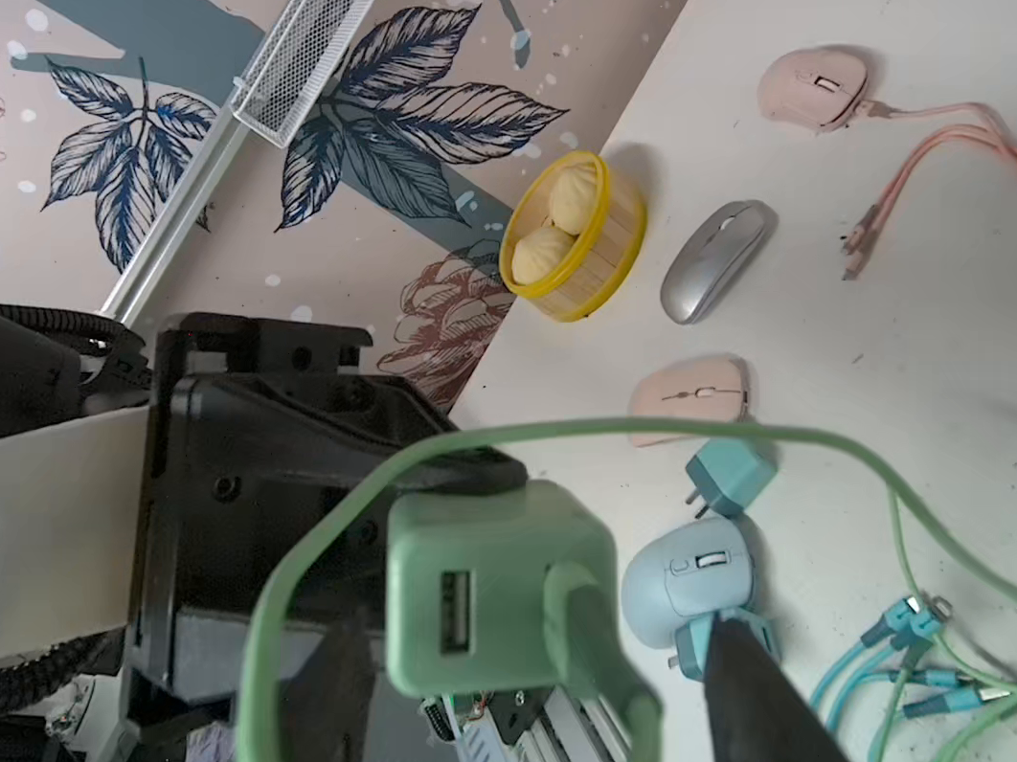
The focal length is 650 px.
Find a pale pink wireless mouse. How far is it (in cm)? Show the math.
Location: (812, 86)
Edges: (764, 74), (860, 97)
Size in the image = √((860 − 764)² + (97 − 74)²) = 99 px
Actual size ≈ 8.4 cm
Distance from the camera = focal length × actual size ÷ size in the image = 650 × 8.4 ÷ 99 = 55.2 cm
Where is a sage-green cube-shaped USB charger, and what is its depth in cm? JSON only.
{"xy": [474, 549], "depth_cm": 10.9}
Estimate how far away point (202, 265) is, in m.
0.704
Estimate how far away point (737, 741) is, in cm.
8.1
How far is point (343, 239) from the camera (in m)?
0.759
